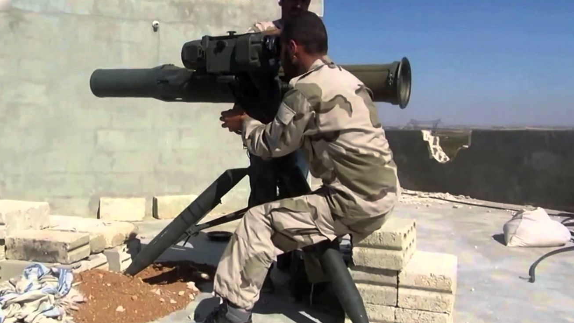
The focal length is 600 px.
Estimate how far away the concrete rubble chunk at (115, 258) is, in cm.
430.5
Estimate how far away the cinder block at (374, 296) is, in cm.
313.7
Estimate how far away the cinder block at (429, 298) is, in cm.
303.5
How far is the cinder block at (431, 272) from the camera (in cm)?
305.1
